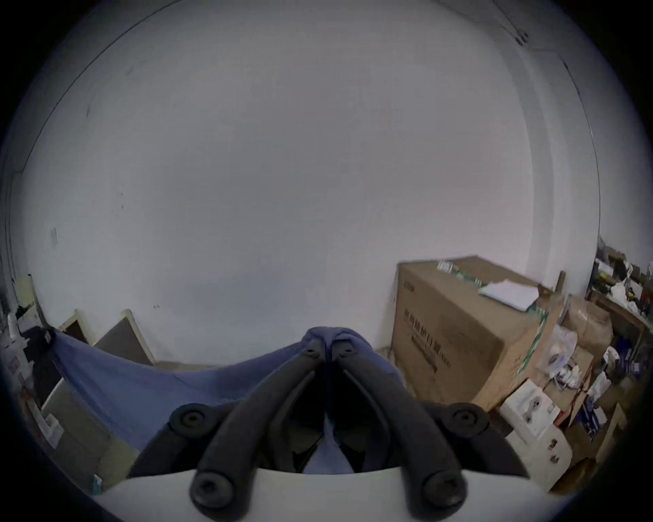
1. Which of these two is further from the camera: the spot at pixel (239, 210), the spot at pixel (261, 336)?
spot at pixel (261, 336)
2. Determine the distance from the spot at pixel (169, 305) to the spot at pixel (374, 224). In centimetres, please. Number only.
106.8
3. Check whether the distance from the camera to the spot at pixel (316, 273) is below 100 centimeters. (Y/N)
Y
